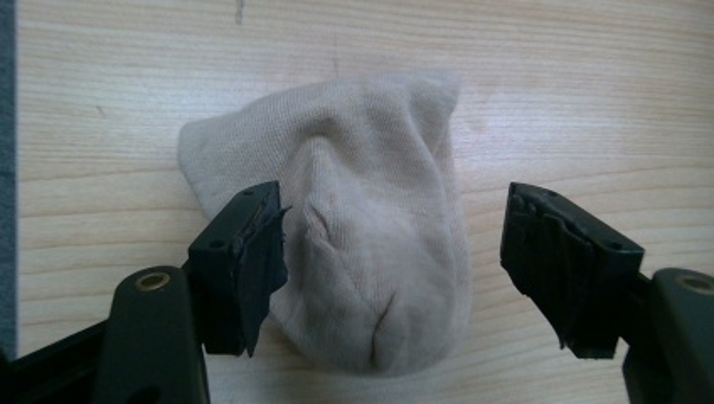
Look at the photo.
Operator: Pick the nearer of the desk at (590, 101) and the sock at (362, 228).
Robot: the sock
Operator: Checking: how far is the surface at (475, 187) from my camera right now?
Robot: 14.3 cm
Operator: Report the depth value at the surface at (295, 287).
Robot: 11.5 cm
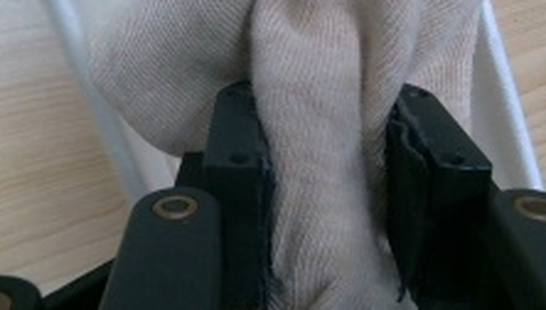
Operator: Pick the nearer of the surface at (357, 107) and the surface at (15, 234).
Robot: the surface at (357, 107)
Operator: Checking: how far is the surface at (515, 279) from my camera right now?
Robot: 6.7 cm
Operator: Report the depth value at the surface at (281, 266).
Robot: 9.0 cm
